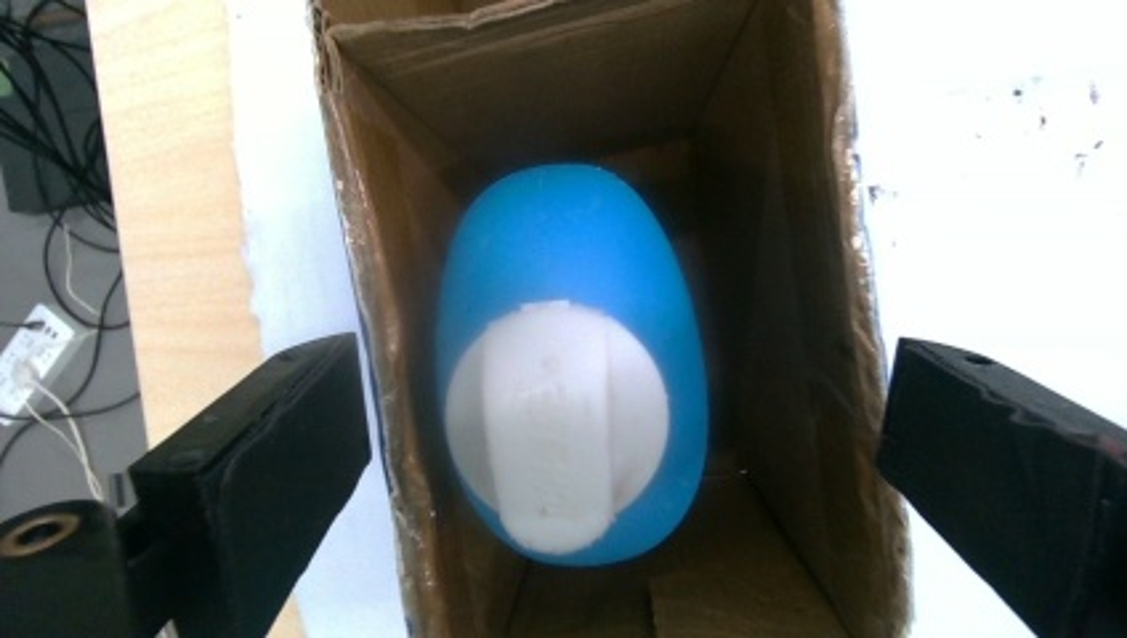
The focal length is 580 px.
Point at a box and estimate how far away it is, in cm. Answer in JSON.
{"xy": [681, 91], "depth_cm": 18.9}
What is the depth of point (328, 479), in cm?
8.3
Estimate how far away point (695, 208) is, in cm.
26.6
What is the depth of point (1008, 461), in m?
0.067
